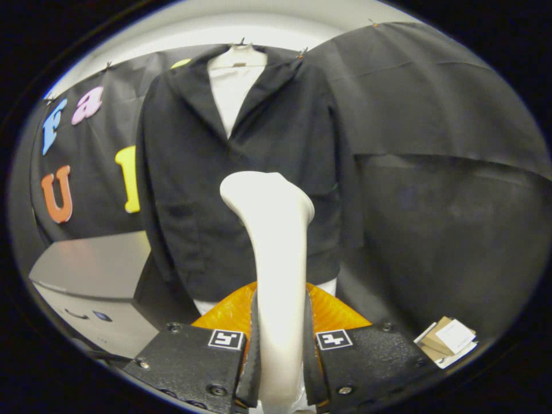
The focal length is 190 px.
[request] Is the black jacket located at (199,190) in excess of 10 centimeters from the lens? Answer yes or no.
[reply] Yes
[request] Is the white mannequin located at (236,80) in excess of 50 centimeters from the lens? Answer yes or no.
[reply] No
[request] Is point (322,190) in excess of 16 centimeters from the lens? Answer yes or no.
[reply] Yes
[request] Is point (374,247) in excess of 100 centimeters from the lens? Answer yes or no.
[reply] No
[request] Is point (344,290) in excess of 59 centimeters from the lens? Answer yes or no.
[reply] Yes
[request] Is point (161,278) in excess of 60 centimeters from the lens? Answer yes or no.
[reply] No
